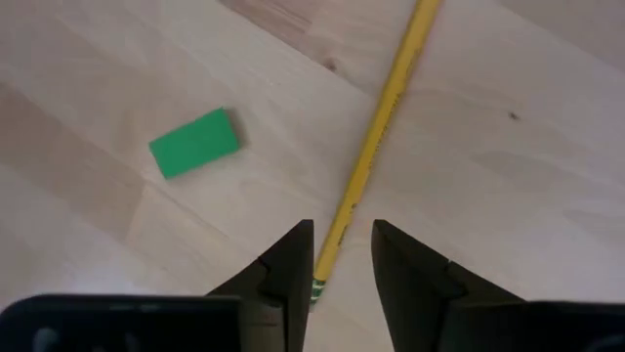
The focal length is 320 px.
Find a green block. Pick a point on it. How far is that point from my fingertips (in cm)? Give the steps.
Where the fingertips would meet: at (344, 234), depth ≈ 11.0 cm
Green block: at (200, 141), depth ≈ 14.5 cm
Forward = object depth - fingertip depth = 14.5 - 11.0 = 3.5 cm
Right of the fingertips ≈ -6.3 cm
Down from the fingertips ≈ -3.7 cm
Distance = √(forward² + right² + down²) = √(3.5² + (-6.3)² + (-3.7)²) = 8.1 cm
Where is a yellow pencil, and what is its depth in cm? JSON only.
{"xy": [415, 37], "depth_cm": 11.4}
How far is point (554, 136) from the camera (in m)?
0.112
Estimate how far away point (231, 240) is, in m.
0.160
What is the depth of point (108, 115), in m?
0.160
